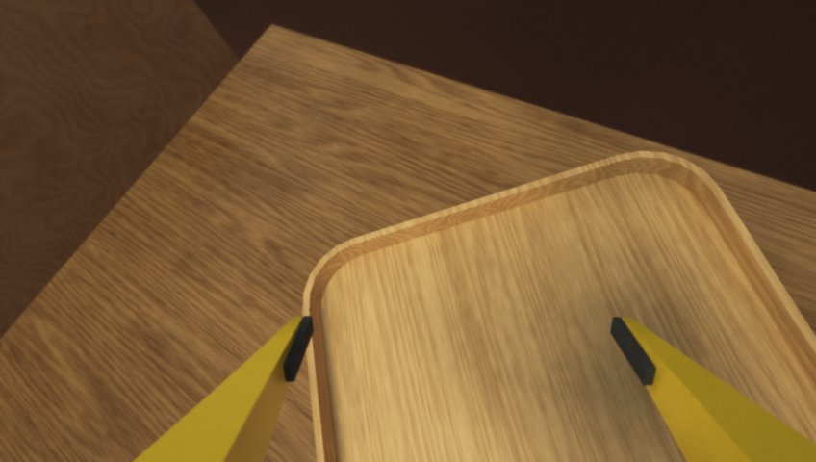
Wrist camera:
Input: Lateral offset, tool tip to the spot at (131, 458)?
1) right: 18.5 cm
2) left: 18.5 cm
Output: 2
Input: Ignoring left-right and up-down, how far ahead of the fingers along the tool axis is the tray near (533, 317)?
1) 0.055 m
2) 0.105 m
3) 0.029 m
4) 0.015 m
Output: 2
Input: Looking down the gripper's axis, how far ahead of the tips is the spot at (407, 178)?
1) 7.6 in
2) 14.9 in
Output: 1
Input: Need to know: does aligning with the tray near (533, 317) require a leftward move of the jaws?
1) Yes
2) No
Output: 2
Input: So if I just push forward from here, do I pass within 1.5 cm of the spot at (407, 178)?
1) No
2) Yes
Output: 1
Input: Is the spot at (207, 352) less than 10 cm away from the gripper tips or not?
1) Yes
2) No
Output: 2
